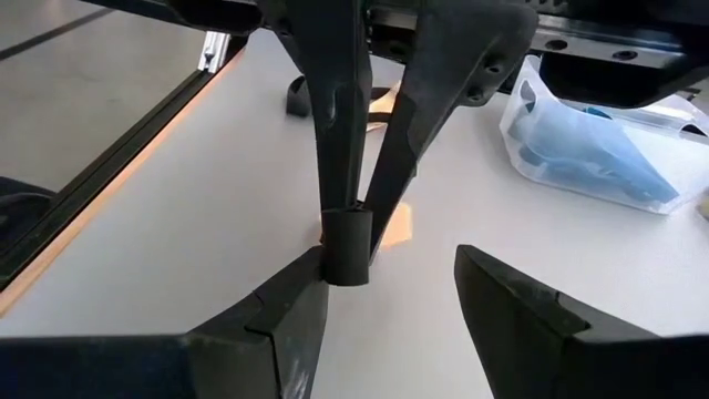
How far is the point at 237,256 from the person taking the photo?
22.3cm

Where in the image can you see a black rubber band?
(346, 246)

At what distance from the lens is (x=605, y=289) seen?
0.894 ft

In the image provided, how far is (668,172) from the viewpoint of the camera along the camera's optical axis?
0.345m

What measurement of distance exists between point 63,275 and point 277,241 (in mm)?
114

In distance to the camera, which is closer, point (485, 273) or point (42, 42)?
point (485, 273)

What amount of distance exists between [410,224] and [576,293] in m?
0.131

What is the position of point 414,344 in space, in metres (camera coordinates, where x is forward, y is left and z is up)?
(0.205, -0.030, -0.081)

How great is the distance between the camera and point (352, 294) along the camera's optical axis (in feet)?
0.724

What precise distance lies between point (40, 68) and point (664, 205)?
232.4cm

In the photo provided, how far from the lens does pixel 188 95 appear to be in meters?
0.341

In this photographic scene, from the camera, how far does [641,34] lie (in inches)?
4.07

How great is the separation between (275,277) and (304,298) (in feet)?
0.034

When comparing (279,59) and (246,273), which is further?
(279,59)

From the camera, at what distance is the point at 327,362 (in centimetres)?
18.6

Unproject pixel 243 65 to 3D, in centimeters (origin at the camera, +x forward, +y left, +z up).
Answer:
(41.8, 13.8, 15.7)

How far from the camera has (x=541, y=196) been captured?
351 mm

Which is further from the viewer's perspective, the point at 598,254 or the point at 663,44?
the point at 598,254
